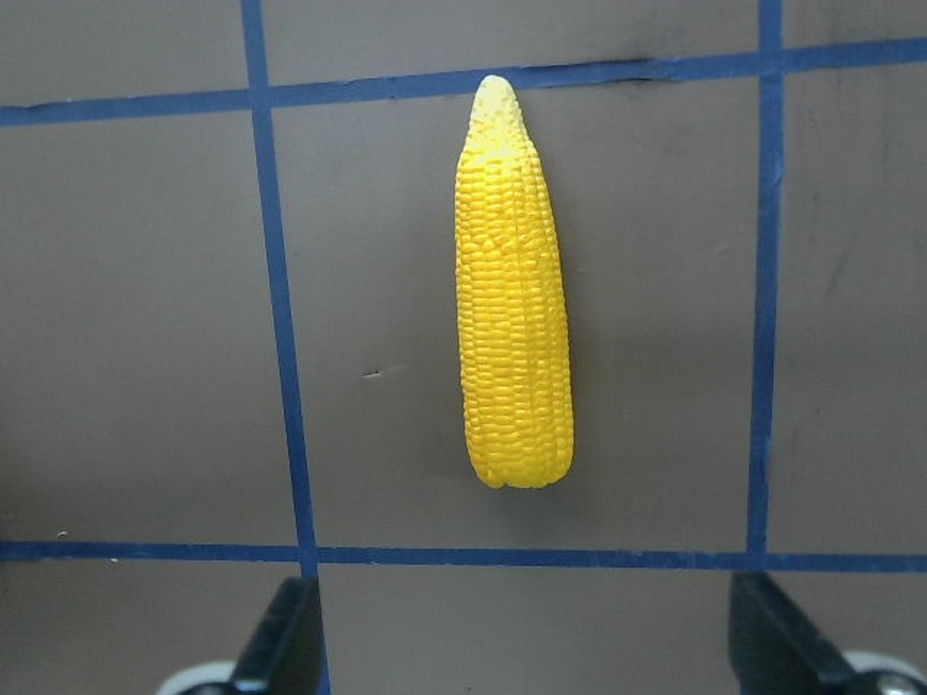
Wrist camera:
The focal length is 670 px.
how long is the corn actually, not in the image 18.3cm
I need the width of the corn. 4.7cm
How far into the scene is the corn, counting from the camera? 28.7cm
